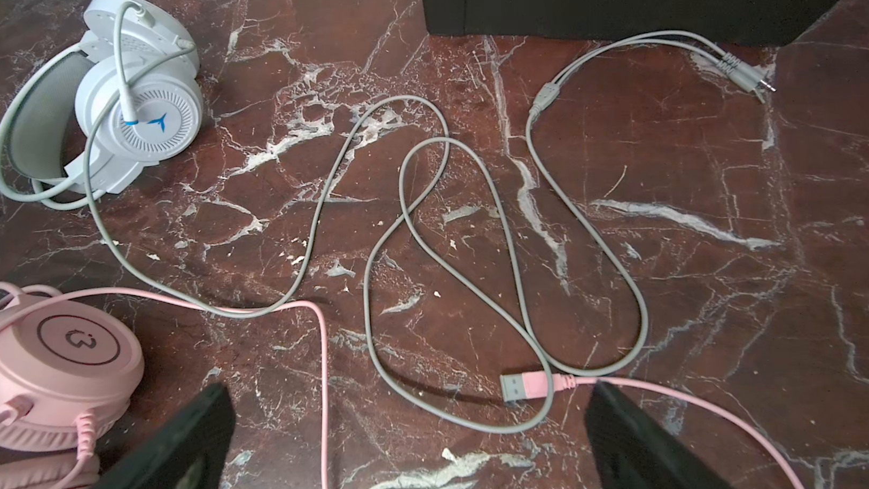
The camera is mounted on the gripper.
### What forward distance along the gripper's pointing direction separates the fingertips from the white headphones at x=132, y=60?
0.257 m.

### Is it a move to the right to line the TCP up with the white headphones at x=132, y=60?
No.

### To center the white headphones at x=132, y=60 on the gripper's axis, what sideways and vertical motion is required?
Left: 0.225 m; up: 0.044 m.

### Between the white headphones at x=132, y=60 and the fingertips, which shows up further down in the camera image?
The fingertips.

